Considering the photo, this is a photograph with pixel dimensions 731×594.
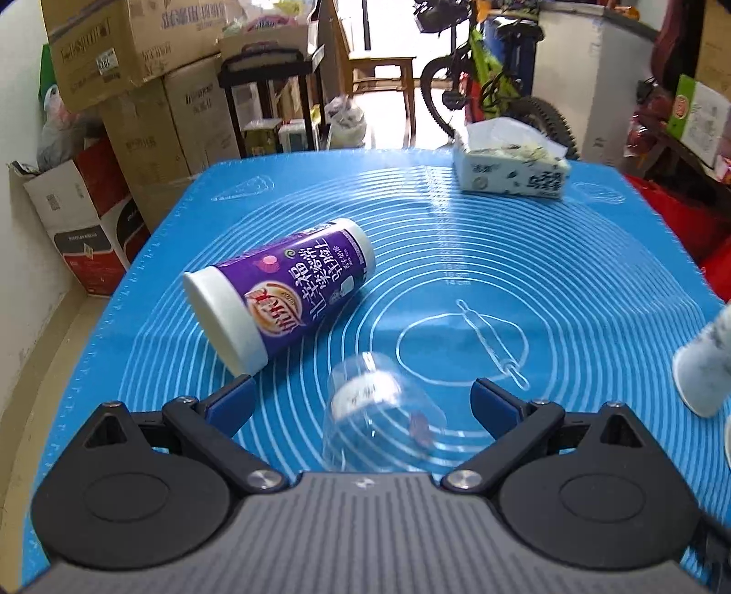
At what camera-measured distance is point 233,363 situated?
0.695 ft

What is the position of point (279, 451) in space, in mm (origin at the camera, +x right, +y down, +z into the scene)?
(-54, 95, 191)

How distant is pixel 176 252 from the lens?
13.23 inches

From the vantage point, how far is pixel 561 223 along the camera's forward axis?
334 millimetres

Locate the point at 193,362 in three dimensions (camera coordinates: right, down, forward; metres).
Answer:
(-0.135, 0.050, 0.239)

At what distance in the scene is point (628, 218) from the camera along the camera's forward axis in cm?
34.4

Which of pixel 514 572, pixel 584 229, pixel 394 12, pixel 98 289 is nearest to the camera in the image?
pixel 514 572

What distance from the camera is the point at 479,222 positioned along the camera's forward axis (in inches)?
13.31

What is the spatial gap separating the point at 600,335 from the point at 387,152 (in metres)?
0.374

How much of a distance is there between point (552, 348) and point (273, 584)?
247mm

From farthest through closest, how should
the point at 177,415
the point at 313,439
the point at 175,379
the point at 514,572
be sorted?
the point at 175,379, the point at 313,439, the point at 177,415, the point at 514,572

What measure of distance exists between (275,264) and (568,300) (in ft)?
0.782

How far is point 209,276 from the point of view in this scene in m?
0.184

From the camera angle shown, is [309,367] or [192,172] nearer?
[309,367]

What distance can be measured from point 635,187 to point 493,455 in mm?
1110

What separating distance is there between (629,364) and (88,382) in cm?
46.1

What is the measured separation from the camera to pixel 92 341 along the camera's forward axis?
25.4 centimetres

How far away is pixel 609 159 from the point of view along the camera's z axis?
1057 mm

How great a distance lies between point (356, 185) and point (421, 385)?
10.67 inches

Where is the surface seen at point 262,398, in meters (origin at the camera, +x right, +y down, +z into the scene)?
(-0.071, 0.068, 0.217)

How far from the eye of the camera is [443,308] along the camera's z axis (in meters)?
0.262

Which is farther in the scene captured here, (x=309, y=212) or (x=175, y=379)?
(x=309, y=212)

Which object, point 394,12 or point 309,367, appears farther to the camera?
point 394,12
